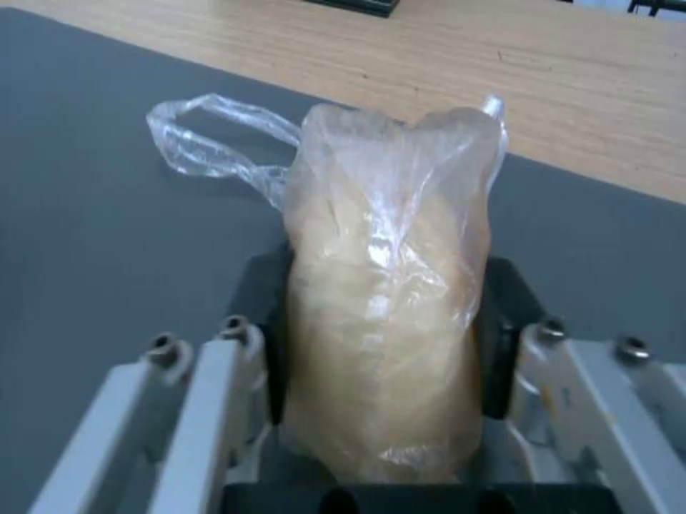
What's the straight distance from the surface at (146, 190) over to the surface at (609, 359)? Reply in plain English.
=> It comes to 7 inches.
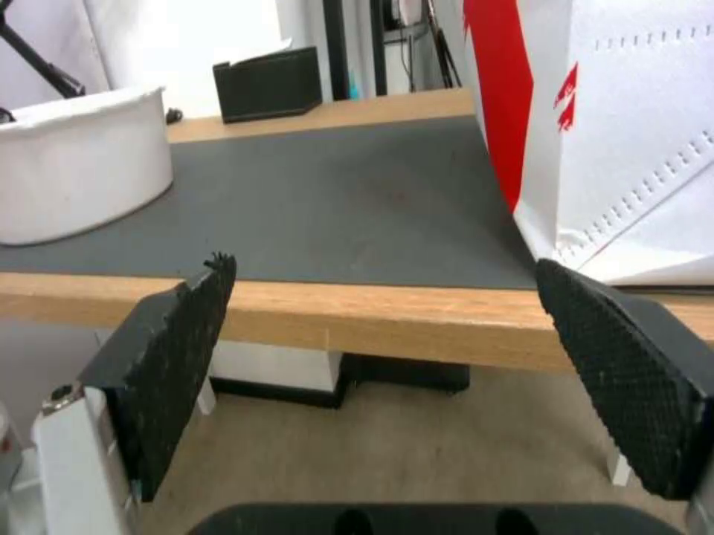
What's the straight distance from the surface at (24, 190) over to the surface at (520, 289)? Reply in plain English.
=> It comes to 18 inches.
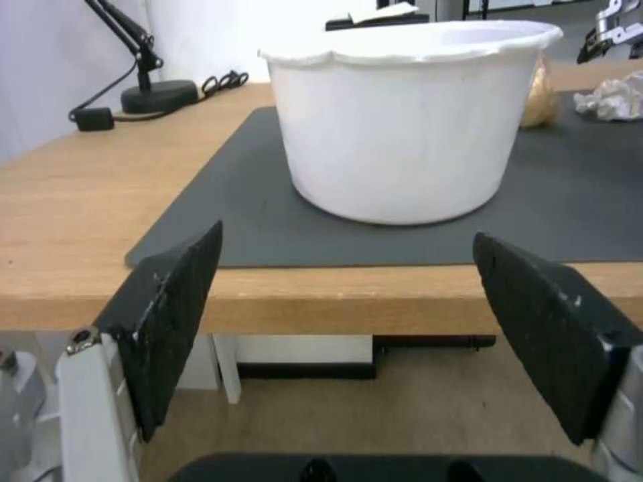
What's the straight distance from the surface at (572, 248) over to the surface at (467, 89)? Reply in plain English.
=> It comes to 4 inches.
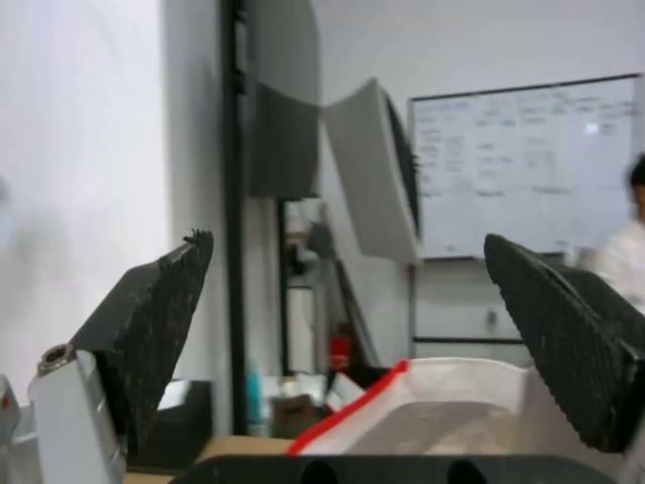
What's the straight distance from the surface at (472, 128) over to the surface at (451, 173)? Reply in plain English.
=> It comes to 12 inches.
